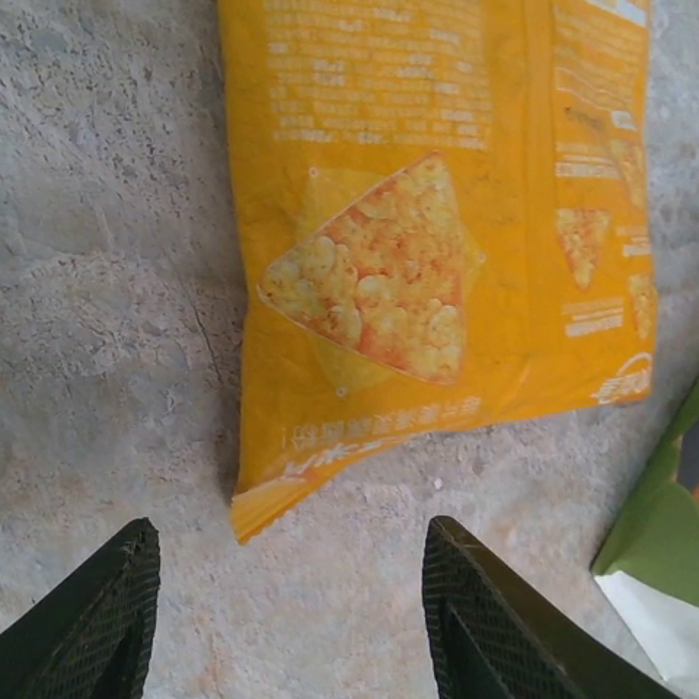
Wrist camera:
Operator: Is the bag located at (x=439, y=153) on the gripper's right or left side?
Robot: In this image, the bag located at (x=439, y=153) sits on the gripper's right.
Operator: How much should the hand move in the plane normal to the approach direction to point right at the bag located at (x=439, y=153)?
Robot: To center the bag located at (x=439, y=153) on the tool axis, the gripper moves 2.9 centimetres to the right and 5.6 centimetres up.
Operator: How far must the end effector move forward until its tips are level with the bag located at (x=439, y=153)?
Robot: The approach depth from the fingertips to the bag located at (x=439, y=153) is about 4.7 centimetres.
